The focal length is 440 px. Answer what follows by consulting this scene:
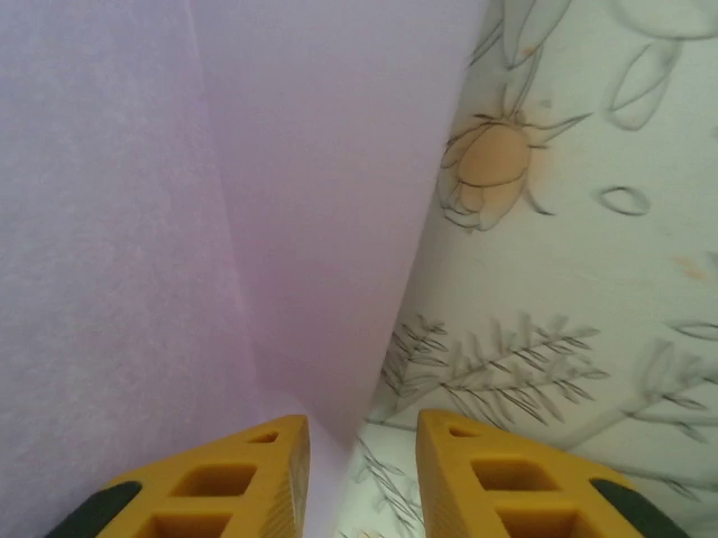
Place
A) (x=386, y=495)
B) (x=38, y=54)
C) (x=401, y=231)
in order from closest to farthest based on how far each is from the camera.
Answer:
(x=38, y=54) < (x=401, y=231) < (x=386, y=495)

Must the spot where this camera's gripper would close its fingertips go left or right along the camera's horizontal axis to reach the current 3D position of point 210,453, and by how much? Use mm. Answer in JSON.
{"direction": "left", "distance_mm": 26}

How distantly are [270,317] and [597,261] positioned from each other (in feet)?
0.239

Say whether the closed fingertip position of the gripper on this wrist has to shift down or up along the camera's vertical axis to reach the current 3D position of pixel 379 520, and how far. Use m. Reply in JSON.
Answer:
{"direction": "down", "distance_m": 0.031}

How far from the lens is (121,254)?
75 mm

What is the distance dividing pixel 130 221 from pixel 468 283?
0.202ft

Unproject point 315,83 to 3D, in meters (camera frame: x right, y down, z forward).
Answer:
(-0.008, -0.037, 0.088)

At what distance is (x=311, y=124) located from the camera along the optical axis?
90 millimetres

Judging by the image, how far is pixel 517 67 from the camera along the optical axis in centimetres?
6.7

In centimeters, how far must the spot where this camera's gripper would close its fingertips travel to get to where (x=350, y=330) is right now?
2.3

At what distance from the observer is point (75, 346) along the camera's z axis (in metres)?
0.066

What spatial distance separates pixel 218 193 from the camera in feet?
0.335

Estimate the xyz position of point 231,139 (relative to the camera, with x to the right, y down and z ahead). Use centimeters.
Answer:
(-2.8, -2.9, 9.9)

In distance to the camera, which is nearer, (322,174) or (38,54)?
(38,54)

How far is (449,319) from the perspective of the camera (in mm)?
86

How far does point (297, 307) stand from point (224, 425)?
3.2 centimetres

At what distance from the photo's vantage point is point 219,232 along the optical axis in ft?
0.335

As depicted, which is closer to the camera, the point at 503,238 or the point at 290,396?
the point at 503,238

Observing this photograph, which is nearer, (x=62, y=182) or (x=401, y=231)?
(x=62, y=182)

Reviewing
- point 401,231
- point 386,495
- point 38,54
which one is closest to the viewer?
point 38,54

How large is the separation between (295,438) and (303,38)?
0.077 meters

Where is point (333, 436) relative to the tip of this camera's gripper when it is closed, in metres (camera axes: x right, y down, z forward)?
(-0.007, 0.009, 0.023)

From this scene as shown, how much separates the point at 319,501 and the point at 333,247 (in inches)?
3.12

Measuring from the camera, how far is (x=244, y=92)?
0.314ft

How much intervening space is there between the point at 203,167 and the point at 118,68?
0.025 meters

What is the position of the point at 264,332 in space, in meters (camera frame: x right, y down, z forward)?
(-0.023, 0.016, 0.111)

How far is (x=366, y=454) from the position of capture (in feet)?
0.367
